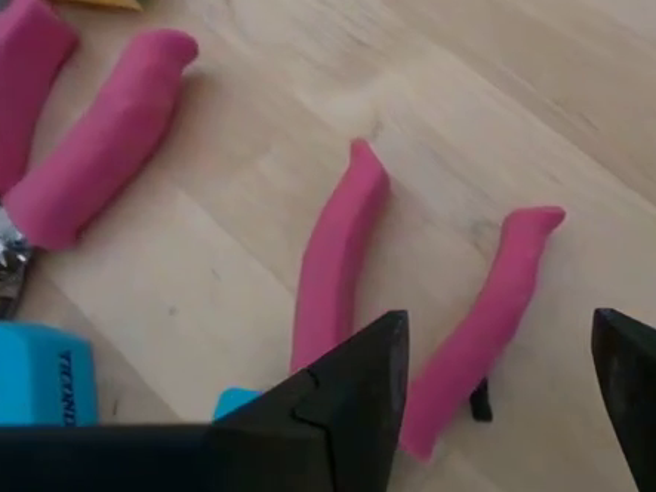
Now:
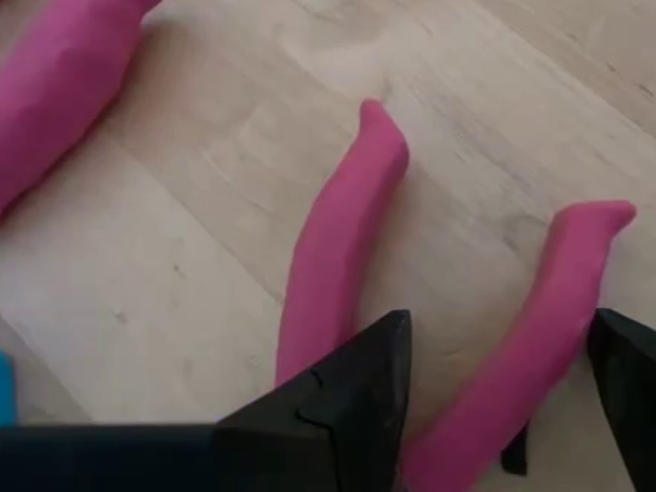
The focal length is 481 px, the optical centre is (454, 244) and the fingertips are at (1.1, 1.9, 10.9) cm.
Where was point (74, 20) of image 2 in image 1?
[134, 82]
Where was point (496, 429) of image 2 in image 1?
[460, 389]
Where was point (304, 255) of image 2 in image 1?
[310, 262]
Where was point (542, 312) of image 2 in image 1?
[495, 294]
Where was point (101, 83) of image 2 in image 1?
[152, 128]
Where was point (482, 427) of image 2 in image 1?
[448, 389]
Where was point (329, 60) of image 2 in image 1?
[331, 102]
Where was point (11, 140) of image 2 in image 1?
[90, 177]
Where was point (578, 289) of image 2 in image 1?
[518, 276]
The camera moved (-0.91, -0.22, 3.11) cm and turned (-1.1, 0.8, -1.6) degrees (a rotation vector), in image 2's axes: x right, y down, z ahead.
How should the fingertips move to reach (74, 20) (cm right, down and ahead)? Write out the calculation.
Match in image 1: (134, 82)
Lens distortion: small
Corrected for the turn = (134, 82) rotated by (1.1, -0.8, 1.6) degrees = (127, 61)
Shift in x = 127 − 74 = 53 px
Pixels from centre = 127 − 454 = -327 px
Depth = (focal length × move right − pixels from centre × move ahead) ÷ shift = (481 × (-0.91) − (-327) × 3.11) ÷ 53 = (-437.71 − (-1016.97)) ÷ 53 = 579.26 ÷ 53 = 10.9 cm
Right of the camera = (x − centre x) × depth ÷ focal length = (74 − 454) × 10.9 ÷ 481 = -8.6 cm
Down from the camera = (y − centre y) × depth ÷ focal length = (20 − 244) × 10.9 ÷ 481 = -5.1 cm
From the fingertips = (right, down, depth) − fingertips = (-8.6, -5.1, 10.9) − (1.1, 1.9, 10.9) = (-9.7, -7.0, 0.0) cm
Between the fingers? no
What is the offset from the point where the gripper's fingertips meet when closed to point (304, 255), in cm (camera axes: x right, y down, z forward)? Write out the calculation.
Match in image 1: (310, 262)
Lens distortion: small
Corrected for the turn = (310, 262) rotated by (1.1, -0.8, 1.6) degrees = (302, 249)
Shift in y = 249 − 255 = -6 px, too small to triangulate
Depth ≈ 10.1 cm
Right of the camera = (x − centre x) × depth ÷ focal length = (304 − 454) × 10.1 ÷ 481 = -3.1 cm
Down from the camera = (y − centre y) × depth ÷ focal length = (255 − 244) × 10.1 ÷ 481 = 0.2 cm
From the fingertips = (right, down, depth) − fingertips = (-3.1, 0.2, 10.1) − (1.1, 1.9, 10.9) = (-4.2, -1.7, -0.8) cm
Between the fingers? maybe
